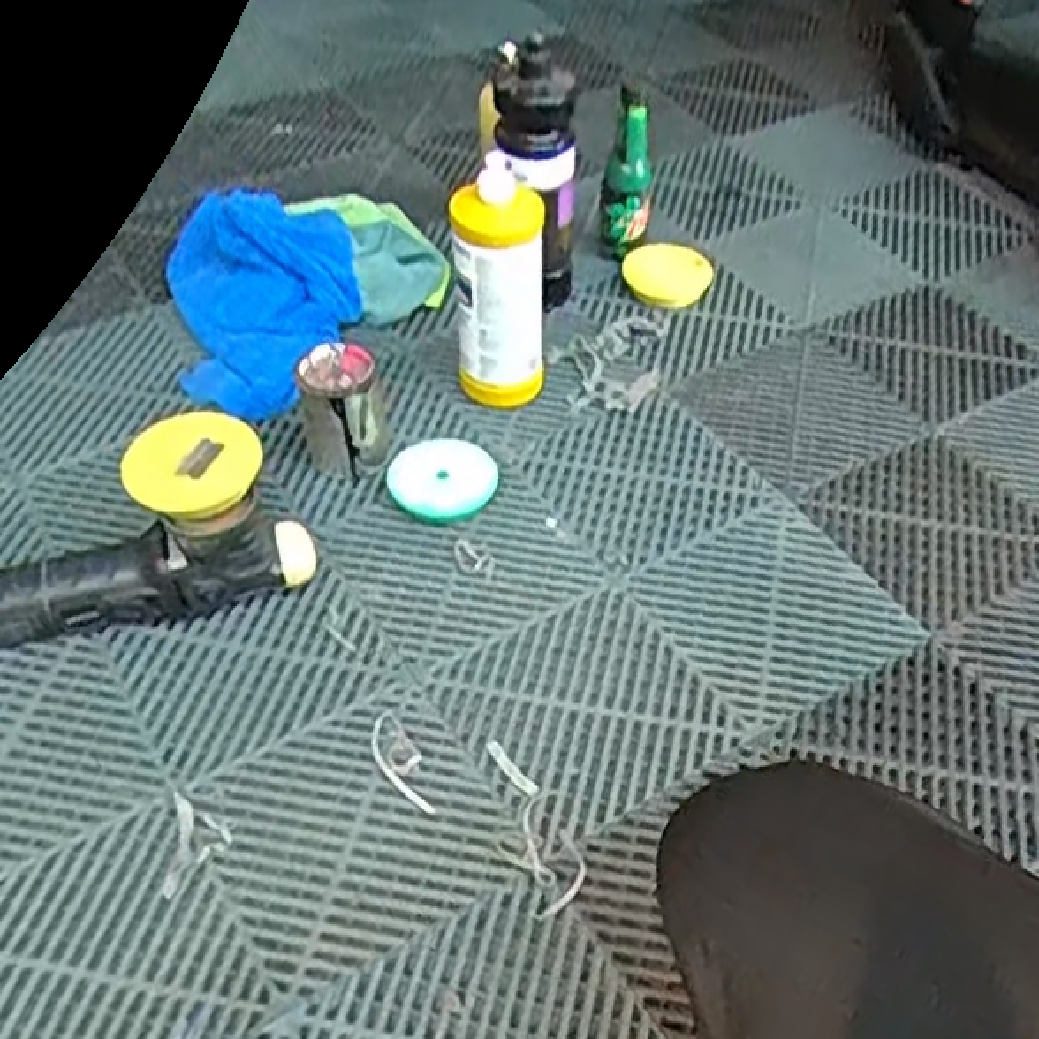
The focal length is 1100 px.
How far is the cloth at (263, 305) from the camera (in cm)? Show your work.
Opposite edges: (261, 191), (261, 421)
Physical size ≈ 24.1 cm
Size in the image = 421 − 191 = 230 px
Distance = focal length × physical size ÷ size in the image = 1100 × 24.1 ÷ 230 = 115.3 cm
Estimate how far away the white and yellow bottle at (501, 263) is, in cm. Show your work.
Opposite edges: (496, 149), (495, 409)
Physical size ≈ 24.5 cm
Size in the image = √((496 − 495)² + (409 − 149)²) = 260 px
Distance = focal length × physical size ÷ size in the image = 1100 × 24.5 ÷ 260 = 103.7 cm
